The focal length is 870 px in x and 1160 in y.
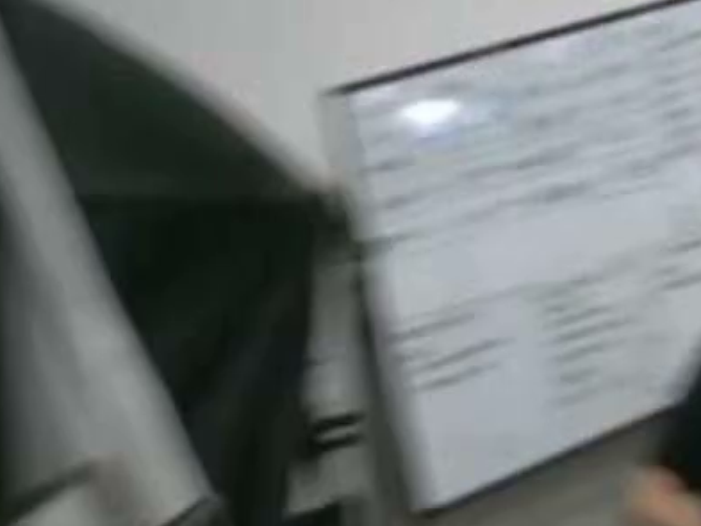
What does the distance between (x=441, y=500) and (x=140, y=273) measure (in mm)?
1409

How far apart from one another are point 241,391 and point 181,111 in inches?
9.74

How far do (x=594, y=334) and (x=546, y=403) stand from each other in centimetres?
19.9

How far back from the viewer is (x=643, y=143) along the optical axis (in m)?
2.350

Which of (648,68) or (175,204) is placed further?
(648,68)

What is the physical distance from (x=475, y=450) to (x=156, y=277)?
141.3 centimetres

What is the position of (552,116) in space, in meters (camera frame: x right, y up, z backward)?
(0.546, 0.295, -2.325)

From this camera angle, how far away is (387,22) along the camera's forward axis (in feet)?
8.006

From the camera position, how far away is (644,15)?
7.783 ft

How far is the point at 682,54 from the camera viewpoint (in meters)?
2.378

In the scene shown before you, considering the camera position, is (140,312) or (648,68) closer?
(140,312)

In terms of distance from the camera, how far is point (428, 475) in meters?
2.239

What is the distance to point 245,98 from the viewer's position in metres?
2.400

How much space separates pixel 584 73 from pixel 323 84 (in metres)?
0.699

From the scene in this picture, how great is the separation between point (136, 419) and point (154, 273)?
0.408 feet

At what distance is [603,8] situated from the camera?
8.115 ft

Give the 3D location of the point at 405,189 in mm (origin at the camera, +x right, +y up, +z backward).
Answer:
(151, 137, -2275)

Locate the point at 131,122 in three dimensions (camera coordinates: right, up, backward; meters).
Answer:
(-0.227, 0.109, -1.011)

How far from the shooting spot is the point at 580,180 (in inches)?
91.53

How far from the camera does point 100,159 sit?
974 mm
